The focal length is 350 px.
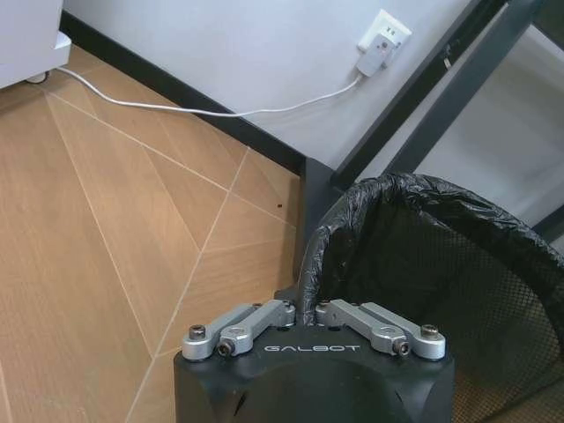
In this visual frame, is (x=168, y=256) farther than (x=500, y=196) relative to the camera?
No

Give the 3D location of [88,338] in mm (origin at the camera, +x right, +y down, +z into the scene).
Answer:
(-229, 143, 406)

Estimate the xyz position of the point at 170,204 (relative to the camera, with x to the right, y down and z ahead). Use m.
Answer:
(-0.205, -0.022, 0.633)

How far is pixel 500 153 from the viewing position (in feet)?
2.879

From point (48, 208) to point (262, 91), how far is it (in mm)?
543

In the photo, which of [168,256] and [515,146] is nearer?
[168,256]

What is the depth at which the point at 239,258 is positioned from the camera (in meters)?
0.630

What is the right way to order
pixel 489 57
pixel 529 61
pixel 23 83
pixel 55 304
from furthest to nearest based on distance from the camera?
pixel 529 61
pixel 23 83
pixel 489 57
pixel 55 304

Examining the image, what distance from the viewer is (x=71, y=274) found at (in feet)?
1.468

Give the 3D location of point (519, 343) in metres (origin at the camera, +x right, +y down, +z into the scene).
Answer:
(0.169, 0.090, 0.246)

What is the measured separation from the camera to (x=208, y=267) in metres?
0.576

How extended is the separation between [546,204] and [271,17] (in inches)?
34.25

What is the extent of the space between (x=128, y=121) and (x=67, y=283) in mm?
421

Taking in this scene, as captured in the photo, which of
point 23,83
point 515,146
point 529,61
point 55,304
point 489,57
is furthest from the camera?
point 515,146

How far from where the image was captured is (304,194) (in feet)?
2.425

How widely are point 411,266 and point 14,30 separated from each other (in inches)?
24.30

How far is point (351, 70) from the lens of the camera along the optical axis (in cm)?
80.1

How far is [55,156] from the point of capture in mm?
568

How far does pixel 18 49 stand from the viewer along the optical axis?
0.523 m

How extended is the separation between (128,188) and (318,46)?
51.5 cm

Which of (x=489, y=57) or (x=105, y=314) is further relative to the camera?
(x=489, y=57)

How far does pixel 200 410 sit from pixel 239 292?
457mm

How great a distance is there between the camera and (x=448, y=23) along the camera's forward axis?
28.67 inches
